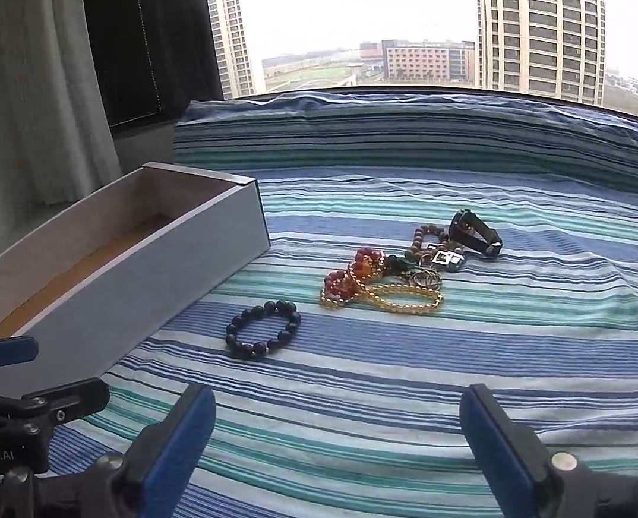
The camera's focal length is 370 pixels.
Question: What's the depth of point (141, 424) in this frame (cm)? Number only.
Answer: 28.2

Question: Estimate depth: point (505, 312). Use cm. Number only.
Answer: 33.8

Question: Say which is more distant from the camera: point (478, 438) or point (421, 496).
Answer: point (421, 496)

